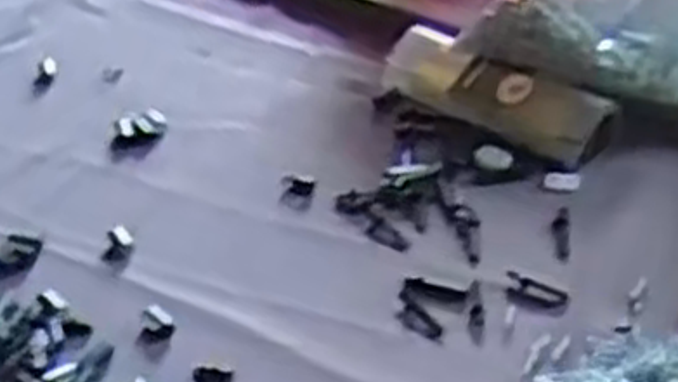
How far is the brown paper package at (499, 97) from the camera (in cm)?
72.4
